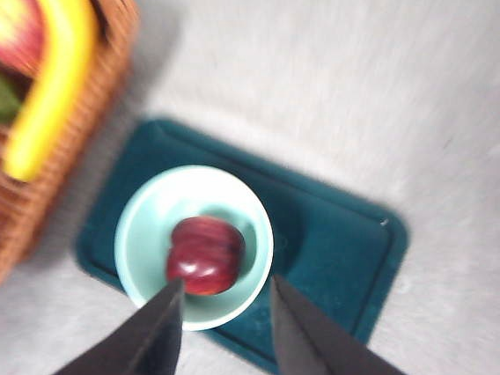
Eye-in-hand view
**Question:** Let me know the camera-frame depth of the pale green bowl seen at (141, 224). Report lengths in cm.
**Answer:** I'd say 32.8 cm.

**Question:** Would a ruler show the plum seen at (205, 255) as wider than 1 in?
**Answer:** Yes

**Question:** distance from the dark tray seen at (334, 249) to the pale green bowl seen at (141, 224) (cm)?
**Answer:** Roughly 16.2 cm.

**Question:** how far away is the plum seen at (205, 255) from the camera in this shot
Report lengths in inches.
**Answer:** Looks like 11.8 in.

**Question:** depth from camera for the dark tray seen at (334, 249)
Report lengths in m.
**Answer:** 0.333 m or so.

